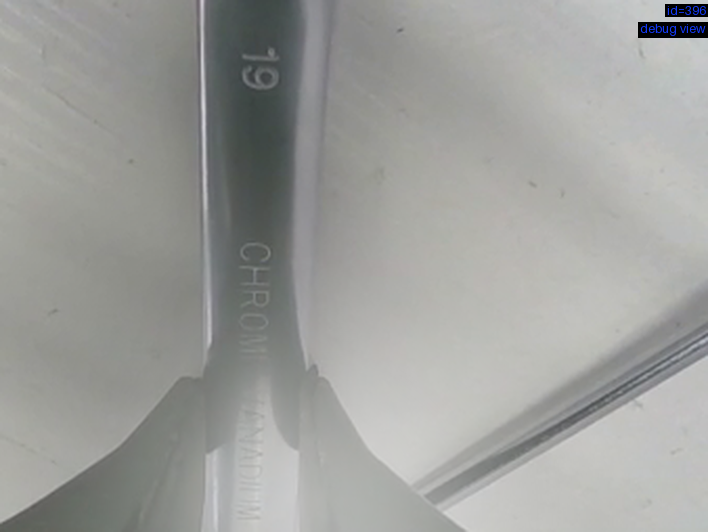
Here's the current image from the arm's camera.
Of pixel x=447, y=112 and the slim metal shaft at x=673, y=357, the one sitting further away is the slim metal shaft at x=673, y=357.
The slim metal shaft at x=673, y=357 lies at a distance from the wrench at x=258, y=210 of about 3.1 inches.
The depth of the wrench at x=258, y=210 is 4.9 inches.
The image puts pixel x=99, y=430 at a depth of 5.9 inches.
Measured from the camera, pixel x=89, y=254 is 5.3 inches away.
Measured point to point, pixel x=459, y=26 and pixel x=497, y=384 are 2.5 inches apart.
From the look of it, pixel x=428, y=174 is 5.2 inches from the camera.
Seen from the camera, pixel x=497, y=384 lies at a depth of 5.9 inches.
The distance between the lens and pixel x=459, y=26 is 4.8 inches.
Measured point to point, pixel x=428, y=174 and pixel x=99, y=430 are 3.0 inches apart.
